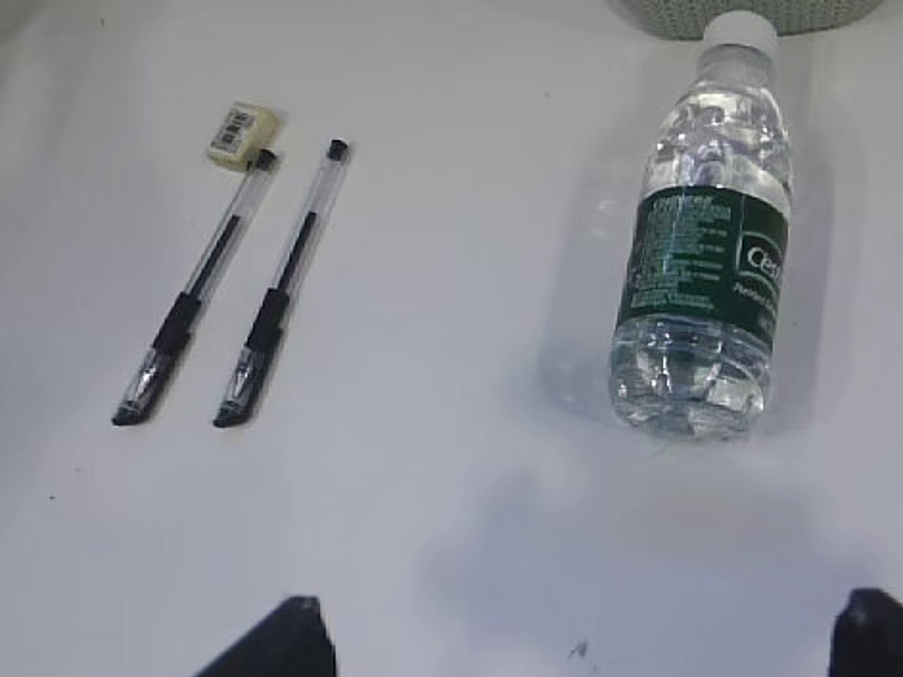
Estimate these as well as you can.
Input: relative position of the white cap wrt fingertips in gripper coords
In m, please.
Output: 0.077m to the right, 0.060m up and 0.317m forward
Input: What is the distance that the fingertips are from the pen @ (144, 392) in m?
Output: 0.376m
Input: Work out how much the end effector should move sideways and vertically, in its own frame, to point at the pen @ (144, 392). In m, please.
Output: 0.193m to the left and 0.094m down
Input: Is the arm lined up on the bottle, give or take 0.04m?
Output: no
